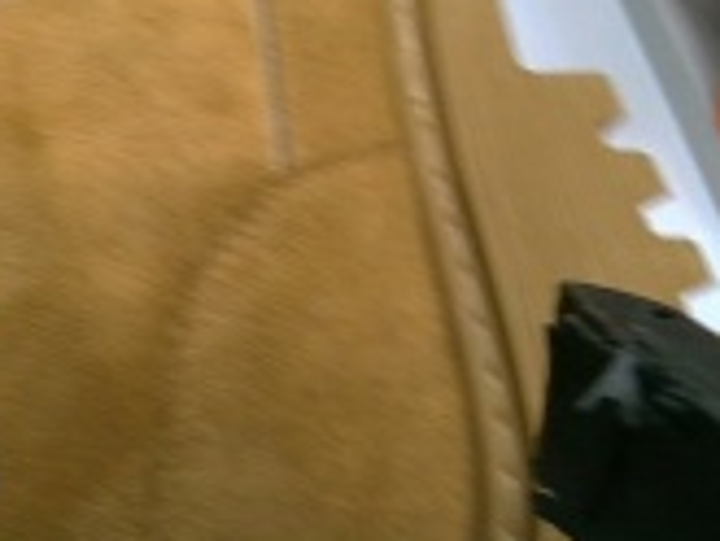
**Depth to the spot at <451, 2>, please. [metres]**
0.175 m

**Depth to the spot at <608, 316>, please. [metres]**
0.096 m

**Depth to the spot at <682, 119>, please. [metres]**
0.315 m

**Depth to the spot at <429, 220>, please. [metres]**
0.155 m

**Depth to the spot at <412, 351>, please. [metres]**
0.146 m

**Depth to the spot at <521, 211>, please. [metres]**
0.160 m

